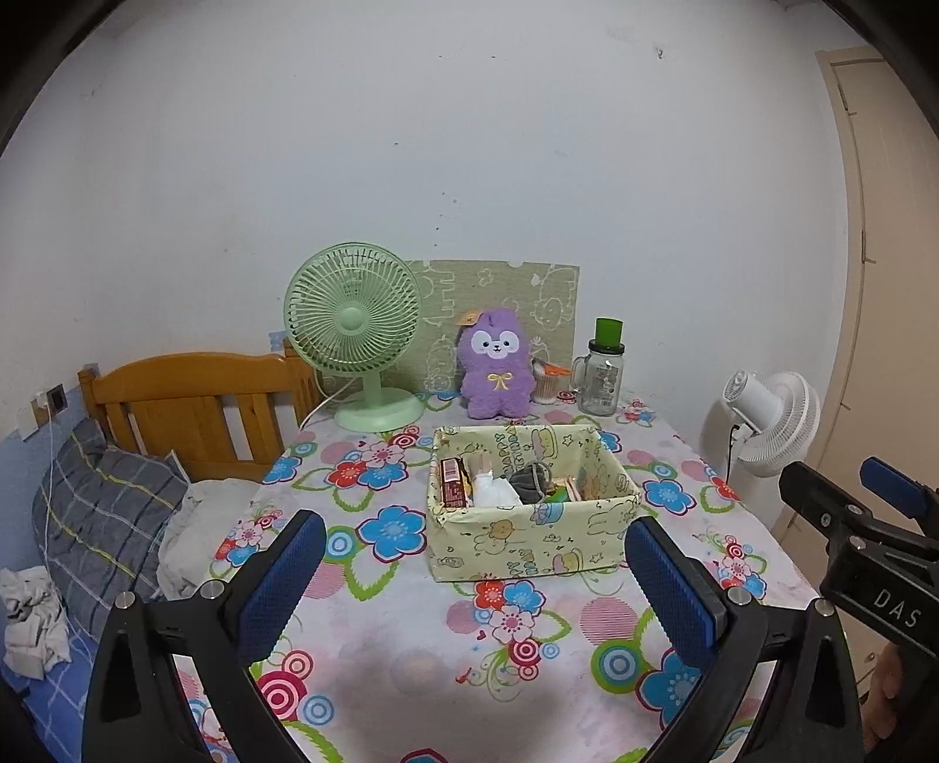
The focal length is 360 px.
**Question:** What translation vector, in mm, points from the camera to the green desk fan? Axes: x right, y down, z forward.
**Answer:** (-174, -163, 490)

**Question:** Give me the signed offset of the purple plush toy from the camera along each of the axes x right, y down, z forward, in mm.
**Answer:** (38, -115, 668)

